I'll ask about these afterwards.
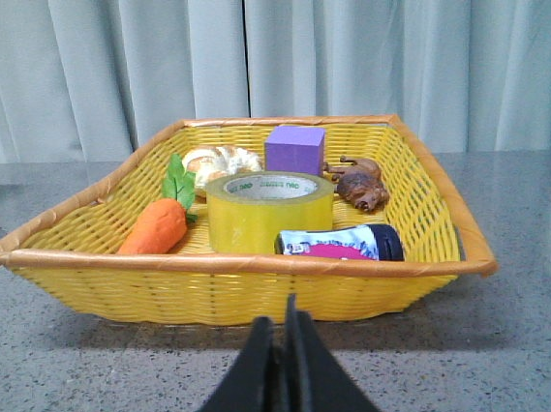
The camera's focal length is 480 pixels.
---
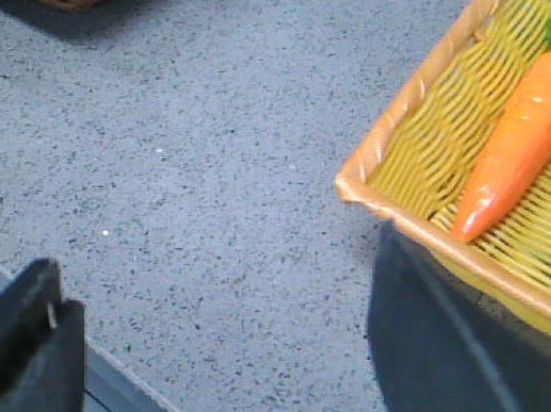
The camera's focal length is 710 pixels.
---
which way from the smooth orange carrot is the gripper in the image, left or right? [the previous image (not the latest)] right
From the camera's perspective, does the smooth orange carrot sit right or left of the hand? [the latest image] right
